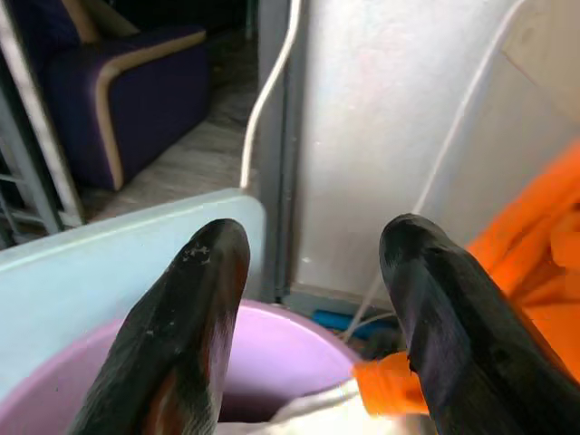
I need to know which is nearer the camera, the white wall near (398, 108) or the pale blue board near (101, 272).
pale blue board

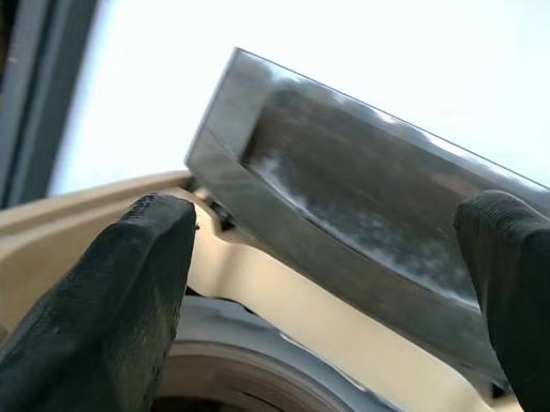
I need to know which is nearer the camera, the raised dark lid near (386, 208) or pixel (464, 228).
pixel (464, 228)

